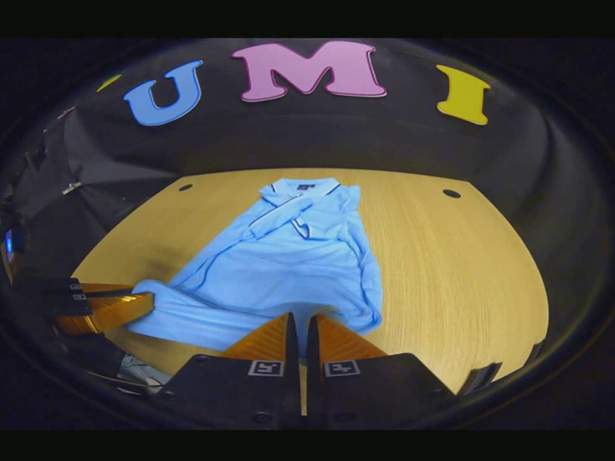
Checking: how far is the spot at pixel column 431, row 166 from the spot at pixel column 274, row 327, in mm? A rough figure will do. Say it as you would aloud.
Six hundred ninety-nine millimetres.
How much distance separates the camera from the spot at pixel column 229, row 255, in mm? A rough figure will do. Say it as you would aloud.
Three hundred sixteen millimetres.
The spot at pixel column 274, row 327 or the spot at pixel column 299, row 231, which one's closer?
The spot at pixel column 274, row 327.
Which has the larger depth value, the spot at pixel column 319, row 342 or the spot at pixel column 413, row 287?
The spot at pixel column 413, row 287.
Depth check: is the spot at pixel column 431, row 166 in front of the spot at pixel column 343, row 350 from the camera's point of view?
Nope.
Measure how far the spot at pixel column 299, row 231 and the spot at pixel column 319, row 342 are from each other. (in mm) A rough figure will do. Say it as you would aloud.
Two hundred seventy-six millimetres.
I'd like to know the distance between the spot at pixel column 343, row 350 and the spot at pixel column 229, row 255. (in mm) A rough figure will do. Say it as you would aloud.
Two hundred eighty-two millimetres.
